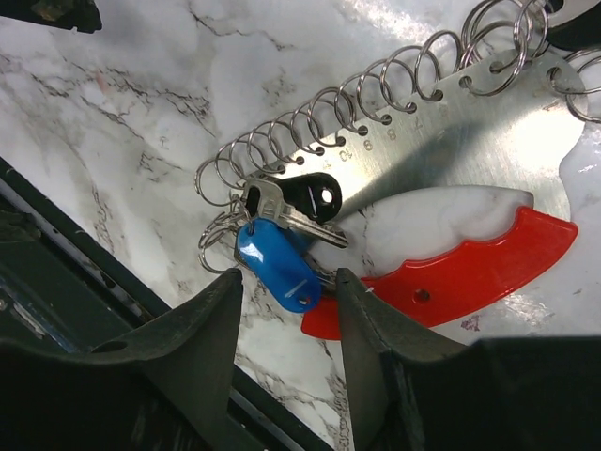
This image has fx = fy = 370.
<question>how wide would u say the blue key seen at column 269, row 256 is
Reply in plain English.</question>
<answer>Probably around 0.8 in.</answer>
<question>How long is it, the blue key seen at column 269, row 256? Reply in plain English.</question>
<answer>I'd put the blue key seen at column 269, row 256 at 1.9 in.</answer>
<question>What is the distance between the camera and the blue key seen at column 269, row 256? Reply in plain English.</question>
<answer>6.6 in.</answer>
